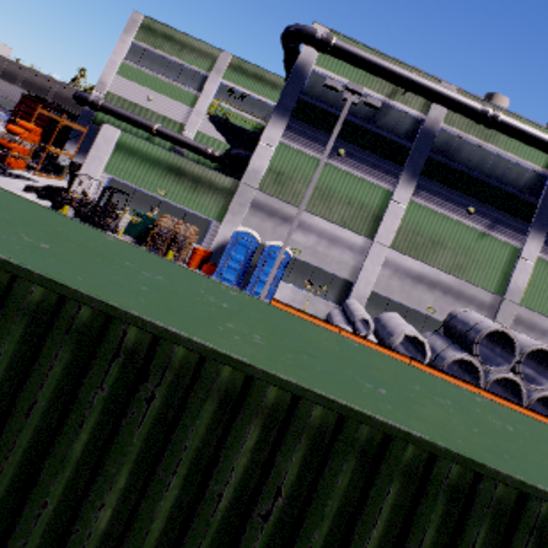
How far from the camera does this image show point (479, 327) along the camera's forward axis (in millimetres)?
25777

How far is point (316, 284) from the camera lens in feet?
104

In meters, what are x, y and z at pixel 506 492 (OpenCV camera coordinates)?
(1.18, 1.08, 2.96)

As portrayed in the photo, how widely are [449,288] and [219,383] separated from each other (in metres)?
30.2

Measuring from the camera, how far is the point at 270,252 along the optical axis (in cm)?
2957

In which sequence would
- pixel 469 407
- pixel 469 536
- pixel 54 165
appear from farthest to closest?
pixel 54 165
pixel 469 407
pixel 469 536

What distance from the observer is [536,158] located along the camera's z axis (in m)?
30.5

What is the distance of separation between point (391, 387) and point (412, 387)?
0.37 metres

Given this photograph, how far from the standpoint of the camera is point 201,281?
15.6 feet

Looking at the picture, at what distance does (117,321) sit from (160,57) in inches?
1904

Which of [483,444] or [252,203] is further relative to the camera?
[252,203]

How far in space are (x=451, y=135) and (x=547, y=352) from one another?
12736 millimetres

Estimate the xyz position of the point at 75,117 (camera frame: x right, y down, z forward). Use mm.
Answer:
(-17278, -14000, 50956)

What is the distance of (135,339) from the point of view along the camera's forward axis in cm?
299

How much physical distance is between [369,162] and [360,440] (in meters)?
29.3

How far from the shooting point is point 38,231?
3975 millimetres

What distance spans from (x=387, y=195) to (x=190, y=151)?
20.7 metres

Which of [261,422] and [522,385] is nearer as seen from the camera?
[261,422]

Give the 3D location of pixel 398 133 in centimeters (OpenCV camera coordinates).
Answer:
(707, -799, 3087)

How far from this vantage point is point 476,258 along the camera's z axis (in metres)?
31.2

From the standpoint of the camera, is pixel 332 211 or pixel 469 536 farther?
pixel 332 211

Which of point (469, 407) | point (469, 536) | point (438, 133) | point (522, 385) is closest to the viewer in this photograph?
point (469, 536)

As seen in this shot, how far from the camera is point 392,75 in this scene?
2886 cm
